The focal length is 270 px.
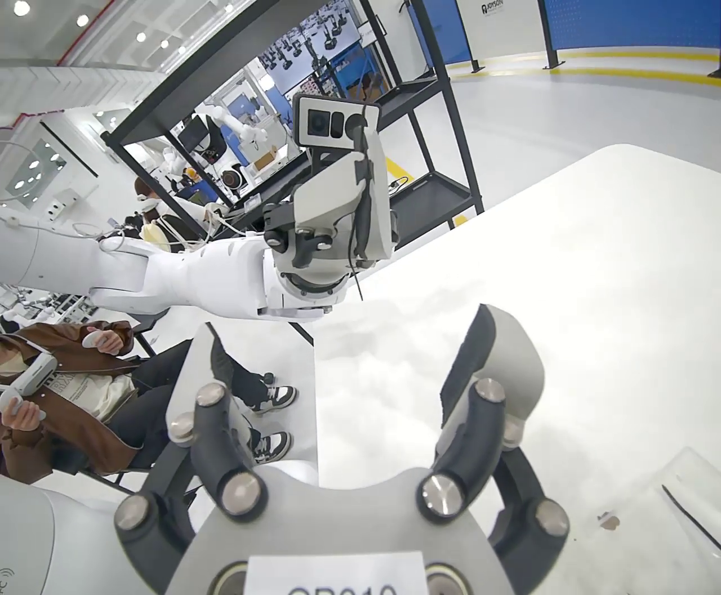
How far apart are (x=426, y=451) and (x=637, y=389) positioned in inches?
7.68

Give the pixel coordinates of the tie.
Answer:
(357,283)

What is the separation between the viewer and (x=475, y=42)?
8.301 ft

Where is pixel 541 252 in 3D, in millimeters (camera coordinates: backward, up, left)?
(-353, 61, -250)

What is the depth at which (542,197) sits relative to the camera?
416 millimetres

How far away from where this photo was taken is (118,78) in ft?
11.580

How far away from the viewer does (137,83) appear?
379.4 cm

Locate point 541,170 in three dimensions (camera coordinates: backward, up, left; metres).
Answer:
(-1.386, 0.687, -1.000)

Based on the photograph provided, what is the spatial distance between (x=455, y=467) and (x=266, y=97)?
407.3cm

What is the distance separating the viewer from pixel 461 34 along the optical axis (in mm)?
2611

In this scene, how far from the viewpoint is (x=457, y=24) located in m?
2.564

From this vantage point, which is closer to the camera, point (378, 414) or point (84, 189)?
point (378, 414)

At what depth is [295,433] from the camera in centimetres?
112.4

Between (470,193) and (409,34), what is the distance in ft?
10.835

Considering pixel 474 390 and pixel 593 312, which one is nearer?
pixel 474 390

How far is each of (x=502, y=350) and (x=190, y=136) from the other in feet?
8.255

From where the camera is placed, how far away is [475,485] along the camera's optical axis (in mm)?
61

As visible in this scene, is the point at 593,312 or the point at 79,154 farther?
the point at 79,154
